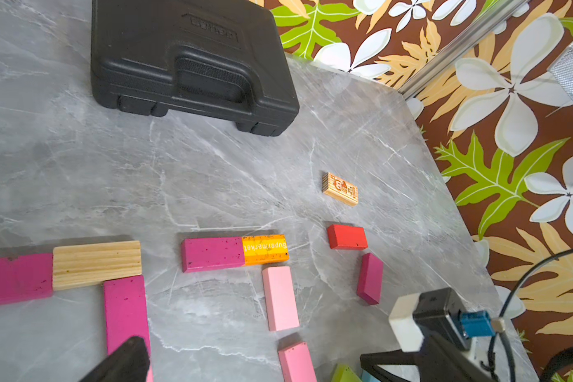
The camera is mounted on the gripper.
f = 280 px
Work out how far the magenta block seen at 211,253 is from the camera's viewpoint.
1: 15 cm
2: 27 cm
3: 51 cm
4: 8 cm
2: 27 cm
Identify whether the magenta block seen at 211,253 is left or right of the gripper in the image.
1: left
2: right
1: left
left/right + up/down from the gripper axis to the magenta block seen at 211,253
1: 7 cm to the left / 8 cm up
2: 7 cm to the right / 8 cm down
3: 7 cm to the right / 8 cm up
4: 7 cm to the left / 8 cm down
4: 7 cm to the left / 8 cm down
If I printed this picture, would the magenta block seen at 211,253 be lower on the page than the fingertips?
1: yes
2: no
2: no
